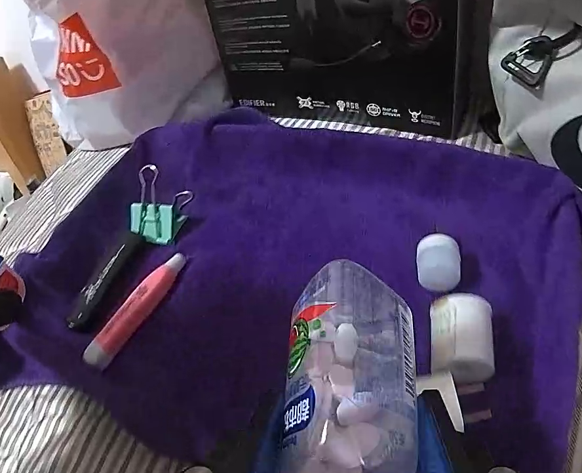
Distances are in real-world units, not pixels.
distance from the spot at (x=120, y=34) to the spot at (x=311, y=421) = 0.332 m
depth to the spot at (x=164, y=104) = 0.365 m
proximity winner the spot at (x=120, y=34) vs the spot at (x=428, y=382) = the spot at (x=428, y=382)
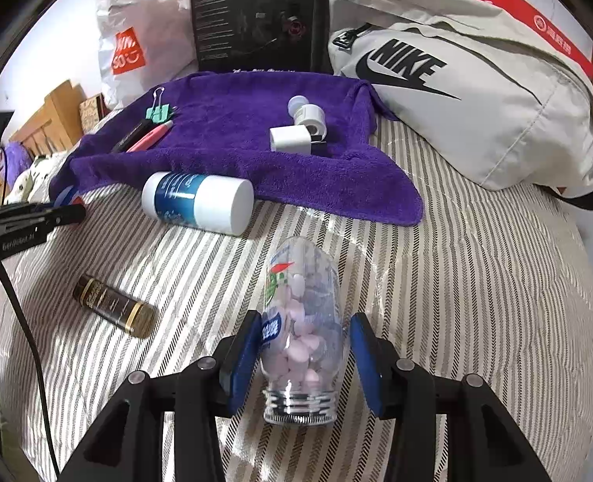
distance from the spot at (x=261, y=296) to the spot at (x=372, y=322) = 0.064 m
depth to the spot at (x=171, y=141) = 0.227 m
proximity winner the spot at (x=173, y=96) vs the spot at (x=171, y=176) = the spot at (x=171, y=176)
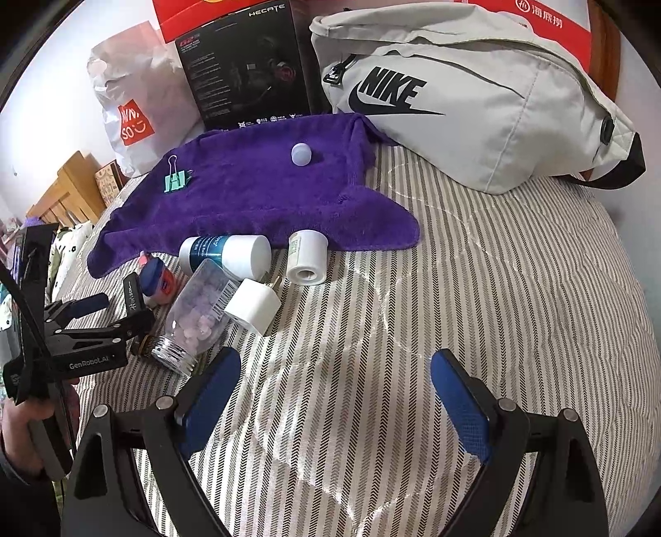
distance from the spot at (x=392, y=469) to the spot at (x=524, y=380) = 0.103 m
depth to the spot at (x=319, y=348) = 0.162 m
proximity winner the spot at (x=524, y=176) vs the spot at (x=392, y=469) = the spot at (x=392, y=469)
